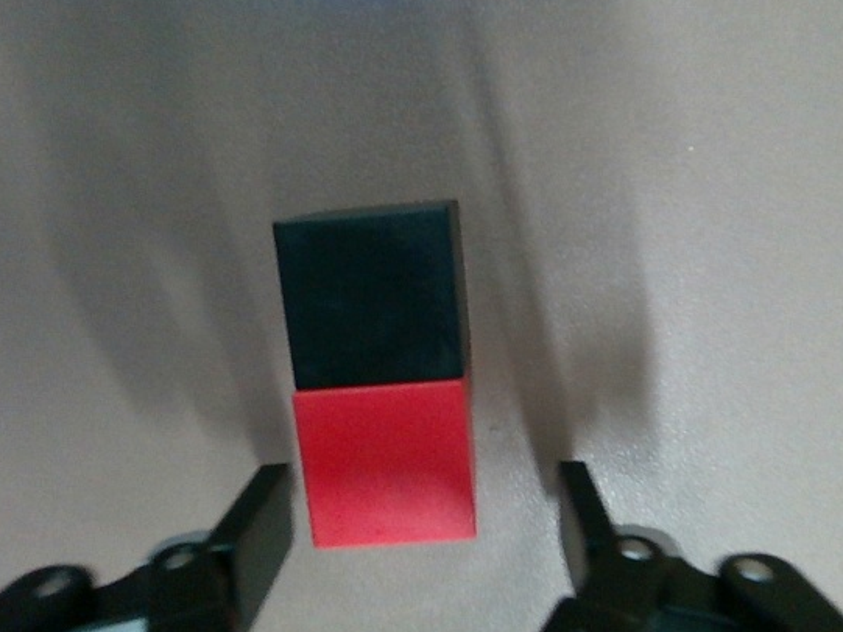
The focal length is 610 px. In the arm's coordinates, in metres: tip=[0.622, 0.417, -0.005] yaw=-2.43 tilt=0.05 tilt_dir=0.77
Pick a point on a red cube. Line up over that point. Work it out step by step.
Red cube: at (385, 461)
Where the gripper would land: (423, 484)
Offset right in the image: about -0.003 m
Offset up in the image: about 0.026 m
Image right, in the arm's axes = (cos(yaw), sin(yaw)) = (cos(-2.43), sin(-2.43)) = (-0.757, -0.653)
Image up, in the arm's axes = (-sin(yaw), cos(yaw)) = (0.653, -0.757)
Move = offset right * image right + offset up * image up = -0.003 * (-0.757, -0.653) + 0.026 * (0.653, -0.757) = (0.019, -0.018) m
New position = tip + move = (0.622, 0.417) + (0.019, -0.018) = (0.641, 0.399) m
Length of the move = sqrt(0.019^2 + (-0.018)^2) = 0.026 m
Already lined up (within 0.02 m)? 0.026 >= 0.02, so no
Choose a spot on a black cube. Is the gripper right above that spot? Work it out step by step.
Black cube: at (370, 291)
Where the gripper would land: (423, 484)
Offset right in the image: about -0.004 m
Offset up in the image: about 0.061 m
Image right, in the arm's axes = (cos(yaw), sin(yaw)) = (cos(-2.43), sin(-2.43)) = (-0.757, -0.653)
Image up, in the arm's axes = (-sin(yaw), cos(yaw)) = (0.653, -0.757)
Move = offset right * image right + offset up * image up = -0.004 * (-0.757, -0.653) + 0.061 * (0.653, -0.757) = (0.043, -0.044) m
New position = tip + move = (0.622, 0.417) + (0.043, -0.044) = (0.665, 0.373) m
Length of the move = sqrt(0.043^2 + (-0.044)^2) = 0.062 m
Lined up (within 0.02 m)? 0.062 >= 0.02, so no
